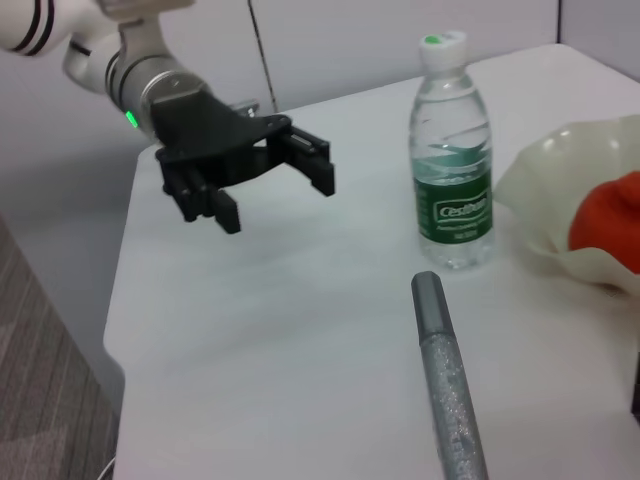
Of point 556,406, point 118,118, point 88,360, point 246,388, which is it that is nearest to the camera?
point 556,406

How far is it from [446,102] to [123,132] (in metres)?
0.55

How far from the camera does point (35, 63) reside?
0.76 meters

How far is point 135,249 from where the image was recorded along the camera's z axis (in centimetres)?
60.7

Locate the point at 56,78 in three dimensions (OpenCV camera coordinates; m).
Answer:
(-0.344, -0.208, 0.778)

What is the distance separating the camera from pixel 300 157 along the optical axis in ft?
1.35

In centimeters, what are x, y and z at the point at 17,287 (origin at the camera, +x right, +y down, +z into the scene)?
(-101.3, 15.0, 200.4)

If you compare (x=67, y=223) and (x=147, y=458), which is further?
(x=67, y=223)

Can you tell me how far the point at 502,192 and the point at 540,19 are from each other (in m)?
0.48

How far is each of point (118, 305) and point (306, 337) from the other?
185mm

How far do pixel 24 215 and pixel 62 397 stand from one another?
823 millimetres

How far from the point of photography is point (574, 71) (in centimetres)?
76.8

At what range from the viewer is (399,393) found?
39.5 cm

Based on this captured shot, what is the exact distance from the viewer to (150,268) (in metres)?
0.57

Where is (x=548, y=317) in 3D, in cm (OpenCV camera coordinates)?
(15.5, 5.3, 42.7)

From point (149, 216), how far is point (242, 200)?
103 mm

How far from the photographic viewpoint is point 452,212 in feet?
1.49

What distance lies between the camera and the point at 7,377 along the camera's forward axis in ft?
5.39

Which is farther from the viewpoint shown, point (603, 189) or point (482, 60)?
point (482, 60)

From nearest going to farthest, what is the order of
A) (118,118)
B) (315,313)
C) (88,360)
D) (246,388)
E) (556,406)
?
(556,406), (246,388), (315,313), (118,118), (88,360)

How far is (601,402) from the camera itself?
0.36 metres

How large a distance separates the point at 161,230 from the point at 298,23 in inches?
13.82

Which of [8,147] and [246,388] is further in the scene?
[8,147]
